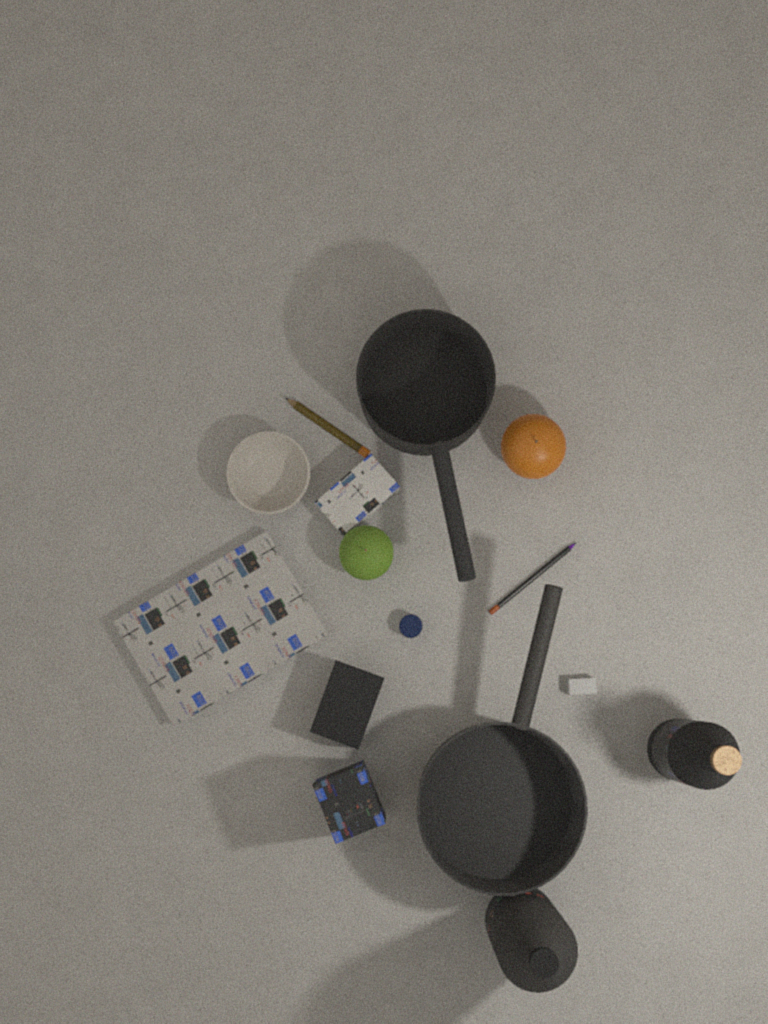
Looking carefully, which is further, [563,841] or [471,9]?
[471,9]

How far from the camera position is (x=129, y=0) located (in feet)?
6.962

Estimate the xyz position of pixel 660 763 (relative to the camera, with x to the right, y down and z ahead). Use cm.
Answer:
(32.7, 29.8, 193.0)

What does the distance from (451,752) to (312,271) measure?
0.633 meters

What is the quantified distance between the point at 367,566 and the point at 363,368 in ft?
0.823

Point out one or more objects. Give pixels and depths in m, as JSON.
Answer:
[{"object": "cylinder", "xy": [410, 626], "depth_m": 2.014}, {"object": "box", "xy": [347, 704], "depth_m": 1.975}]

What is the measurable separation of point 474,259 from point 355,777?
67.6 centimetres

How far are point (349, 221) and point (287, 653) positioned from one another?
55.8 centimetres

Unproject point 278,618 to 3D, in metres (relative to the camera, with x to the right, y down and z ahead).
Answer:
(-0.131, 0.132, 2.022)

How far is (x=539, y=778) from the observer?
2.011 metres

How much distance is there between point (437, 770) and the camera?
2.012m

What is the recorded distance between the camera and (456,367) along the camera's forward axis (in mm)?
2065

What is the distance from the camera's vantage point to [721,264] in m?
2.082

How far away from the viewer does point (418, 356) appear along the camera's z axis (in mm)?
2067

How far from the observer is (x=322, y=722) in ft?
6.473

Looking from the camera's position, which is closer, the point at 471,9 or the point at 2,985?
the point at 2,985

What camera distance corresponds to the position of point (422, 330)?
6.792 feet
